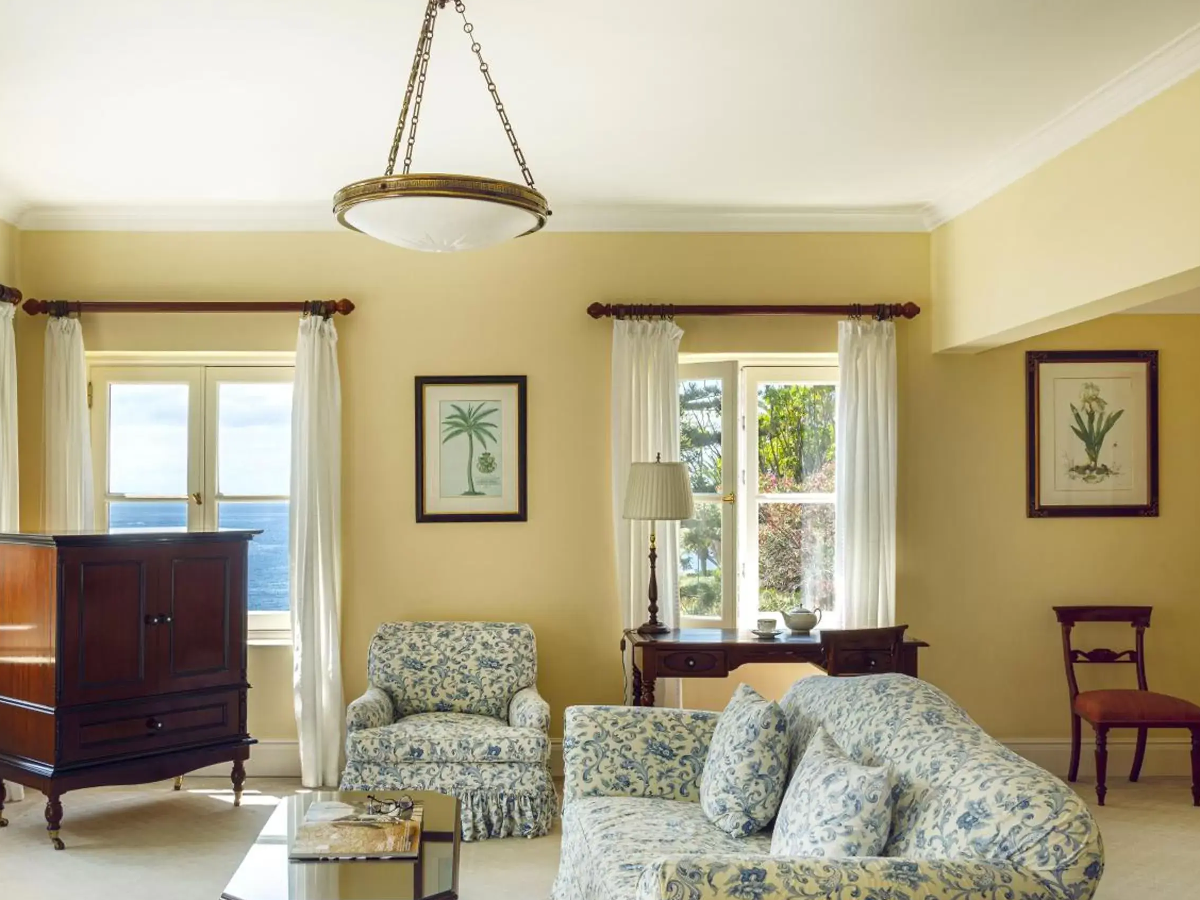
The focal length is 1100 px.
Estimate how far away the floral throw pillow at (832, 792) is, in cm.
255.1
